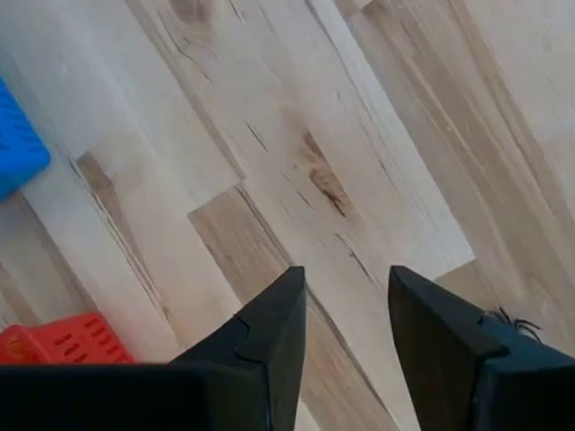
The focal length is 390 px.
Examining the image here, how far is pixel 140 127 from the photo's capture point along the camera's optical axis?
0.23 metres

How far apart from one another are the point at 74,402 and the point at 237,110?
0.20 metres

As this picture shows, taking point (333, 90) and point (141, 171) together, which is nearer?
point (333, 90)

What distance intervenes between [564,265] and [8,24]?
34.3 cm

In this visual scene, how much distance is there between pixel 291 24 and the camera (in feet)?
0.67

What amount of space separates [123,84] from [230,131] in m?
0.07

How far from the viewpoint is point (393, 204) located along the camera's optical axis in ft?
0.69

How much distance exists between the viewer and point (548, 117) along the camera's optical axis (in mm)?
185

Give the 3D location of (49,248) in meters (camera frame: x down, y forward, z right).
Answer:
(0.021, 0.260, -0.153)

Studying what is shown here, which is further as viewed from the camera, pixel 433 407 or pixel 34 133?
pixel 34 133

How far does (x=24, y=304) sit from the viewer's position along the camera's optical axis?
0.893 feet

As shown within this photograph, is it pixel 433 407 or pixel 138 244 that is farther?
pixel 138 244

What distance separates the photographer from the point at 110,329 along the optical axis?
25.8cm

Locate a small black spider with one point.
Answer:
(503, 316)

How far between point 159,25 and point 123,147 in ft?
0.24

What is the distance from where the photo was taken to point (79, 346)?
0.23 m

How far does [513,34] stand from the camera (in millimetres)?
182

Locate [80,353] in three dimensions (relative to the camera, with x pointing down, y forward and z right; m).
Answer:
(0.078, 0.225, -0.115)
